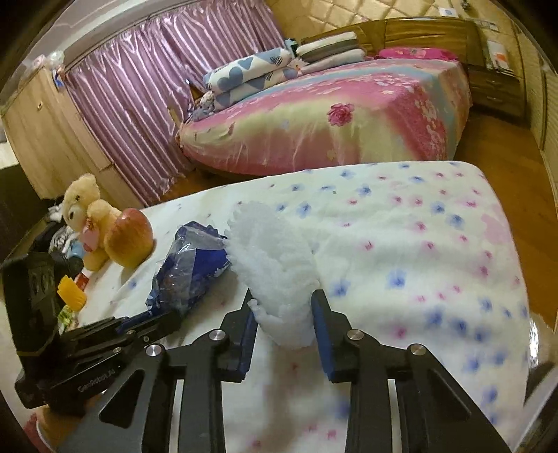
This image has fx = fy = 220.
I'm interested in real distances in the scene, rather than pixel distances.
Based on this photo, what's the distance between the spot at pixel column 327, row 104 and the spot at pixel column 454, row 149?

61 centimeters

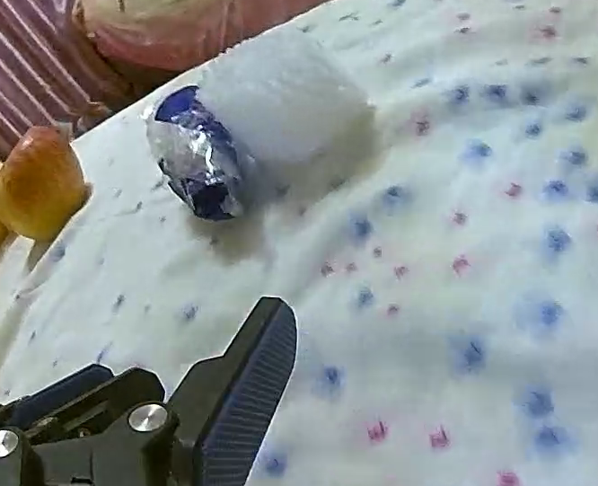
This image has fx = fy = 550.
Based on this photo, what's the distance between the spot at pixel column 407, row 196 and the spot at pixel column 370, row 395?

8 centimeters

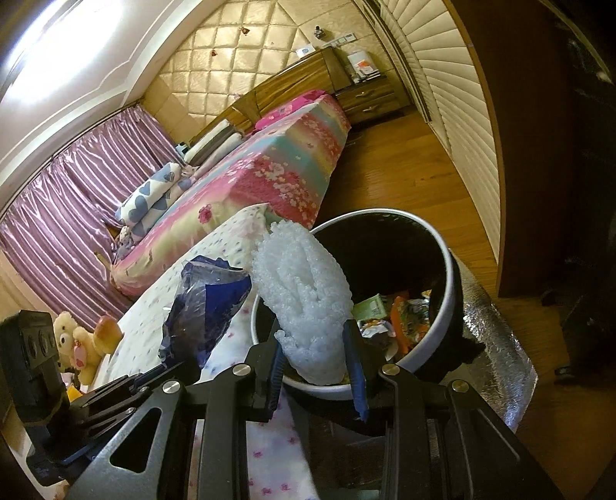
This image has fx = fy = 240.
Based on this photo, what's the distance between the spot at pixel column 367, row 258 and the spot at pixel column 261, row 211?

25 centimeters

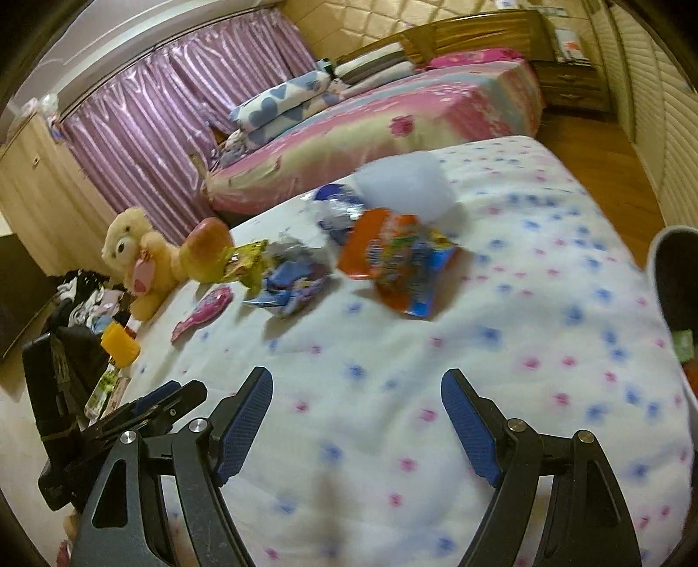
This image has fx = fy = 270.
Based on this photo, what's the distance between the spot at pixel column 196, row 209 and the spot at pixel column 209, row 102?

101 centimeters

